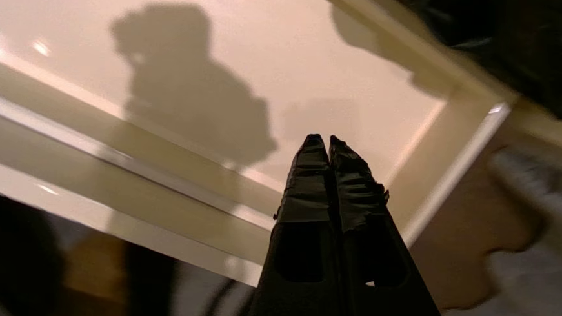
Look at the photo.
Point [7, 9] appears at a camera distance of 12.1 inches.
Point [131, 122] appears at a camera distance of 14.0 inches.
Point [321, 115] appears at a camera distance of 14.7 inches.
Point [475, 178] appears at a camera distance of 32.0 inches.
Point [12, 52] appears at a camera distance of 12.6 inches.
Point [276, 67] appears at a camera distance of 13.8 inches.
